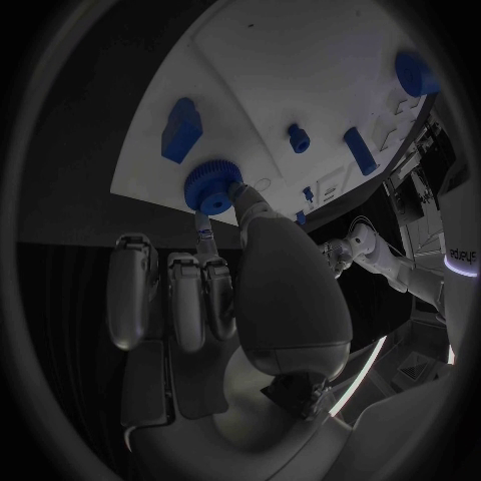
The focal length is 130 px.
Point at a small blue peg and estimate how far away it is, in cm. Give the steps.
Position in the image: (297, 136)
Edge pixels: (291, 124), (304, 150)
Size in the image = √((304 - 291)² + (150 - 124)²) = 29 px
Real size ≈ 1.8 cm
Depth = focal length · real size / size in the image = 130 · 1.8 / 29 = 8.1 cm
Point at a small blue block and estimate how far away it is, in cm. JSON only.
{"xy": [181, 129], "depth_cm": 5.2}
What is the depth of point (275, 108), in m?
0.066
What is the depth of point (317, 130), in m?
0.085
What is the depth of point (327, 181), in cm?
18.7
